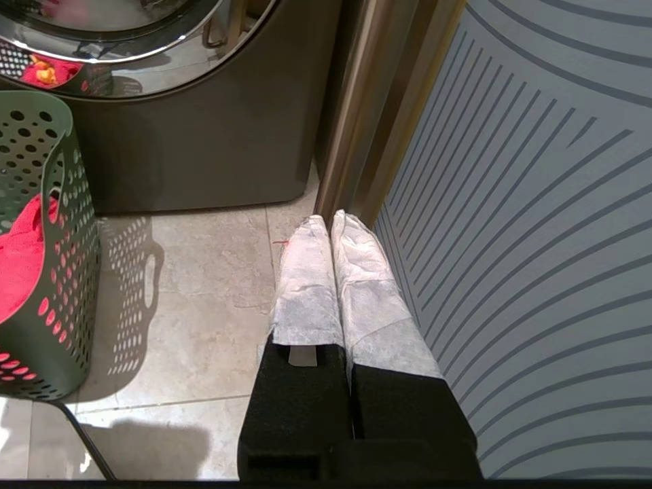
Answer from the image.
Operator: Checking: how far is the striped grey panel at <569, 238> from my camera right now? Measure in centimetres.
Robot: 22.0
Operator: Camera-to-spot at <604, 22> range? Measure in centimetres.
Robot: 19.1
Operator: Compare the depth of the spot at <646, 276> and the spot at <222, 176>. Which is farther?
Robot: spot at <222, 176>
